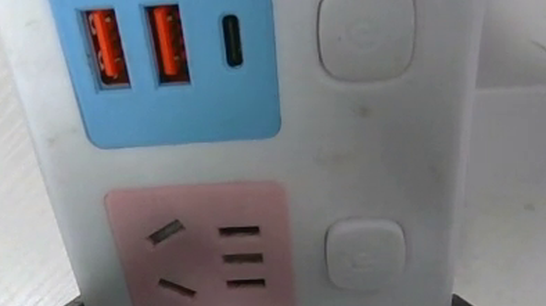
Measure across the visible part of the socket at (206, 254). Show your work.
Actual size ~ 3.3 cm
Edge pixels: (120, 260), (290, 250)
Apparent size = sqrt((290 - 120)**2 + (260 - 250)**2) = 170 px
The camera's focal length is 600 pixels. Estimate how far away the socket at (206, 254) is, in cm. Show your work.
Distance = focal length * actual size / apparent size = 600 * 3.3 / 170 = 11.6 cm
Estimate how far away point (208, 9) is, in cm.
9.0
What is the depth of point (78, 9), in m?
0.091
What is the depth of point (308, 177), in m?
0.106
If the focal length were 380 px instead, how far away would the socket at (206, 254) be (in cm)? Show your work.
Distance = focal length * actual size / apparent size = 380 * 3.3 / 170 = 7.4 cm
